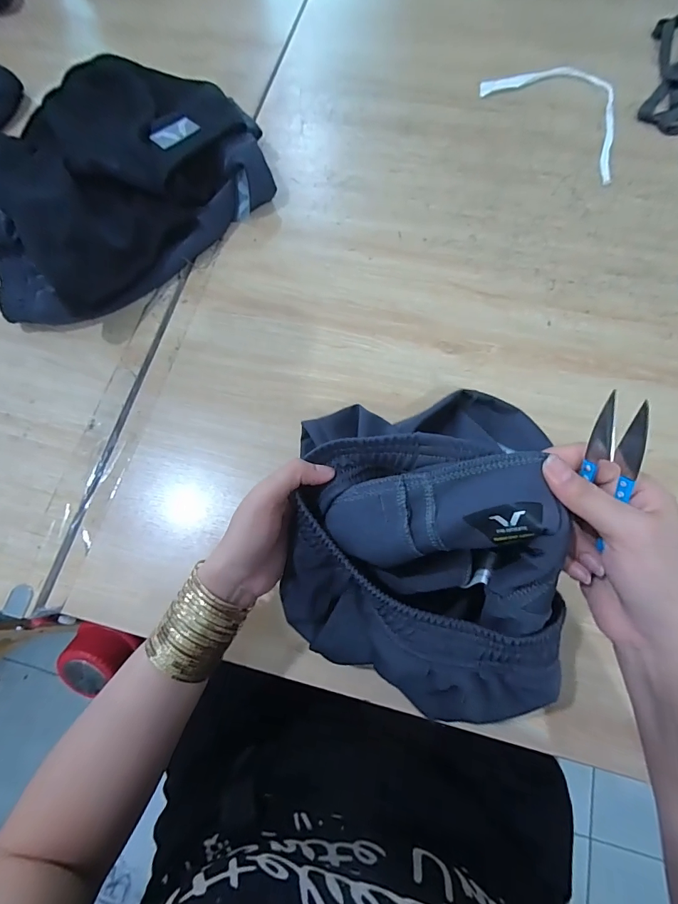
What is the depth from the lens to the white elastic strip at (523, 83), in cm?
54.0
